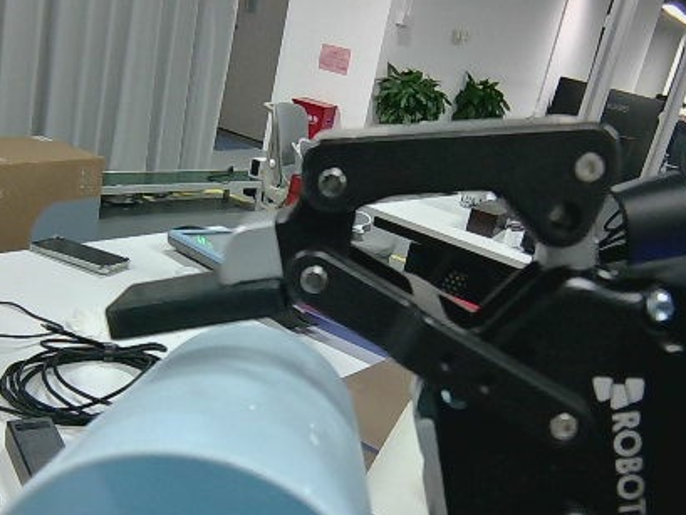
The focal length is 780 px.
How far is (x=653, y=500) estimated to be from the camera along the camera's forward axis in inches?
6.35

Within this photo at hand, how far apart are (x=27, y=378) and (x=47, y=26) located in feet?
10.870

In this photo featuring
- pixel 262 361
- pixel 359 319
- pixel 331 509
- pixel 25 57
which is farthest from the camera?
pixel 25 57

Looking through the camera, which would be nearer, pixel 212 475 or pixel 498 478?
pixel 498 478

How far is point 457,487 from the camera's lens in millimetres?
164

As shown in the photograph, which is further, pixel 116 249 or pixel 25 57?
pixel 25 57

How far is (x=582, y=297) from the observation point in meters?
0.157

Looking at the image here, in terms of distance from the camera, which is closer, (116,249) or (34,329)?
(34,329)

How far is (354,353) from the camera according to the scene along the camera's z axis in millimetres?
1190

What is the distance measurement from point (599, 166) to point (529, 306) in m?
0.031

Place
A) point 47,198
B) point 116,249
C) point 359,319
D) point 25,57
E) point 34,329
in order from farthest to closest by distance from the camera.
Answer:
point 25,57 > point 47,198 > point 116,249 > point 34,329 > point 359,319

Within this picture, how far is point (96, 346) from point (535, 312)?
92.9 centimetres

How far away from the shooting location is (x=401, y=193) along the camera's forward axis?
0.505 feet

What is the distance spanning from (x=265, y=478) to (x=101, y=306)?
1103 millimetres

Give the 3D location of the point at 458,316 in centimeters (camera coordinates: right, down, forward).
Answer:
(2.6, 1.3, 17.5)

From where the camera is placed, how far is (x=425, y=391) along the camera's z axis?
16.2cm

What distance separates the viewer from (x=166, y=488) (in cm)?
18.3

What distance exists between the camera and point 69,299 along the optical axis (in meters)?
1.167

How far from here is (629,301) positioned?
0.158 metres

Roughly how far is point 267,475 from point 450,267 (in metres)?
2.005

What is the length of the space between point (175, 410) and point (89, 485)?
1.55 inches

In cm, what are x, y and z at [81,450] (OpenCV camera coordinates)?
(-4.7, 3.5, 13.7)

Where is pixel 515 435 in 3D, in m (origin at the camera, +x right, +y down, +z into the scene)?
(0.036, 0.037, 0.161)
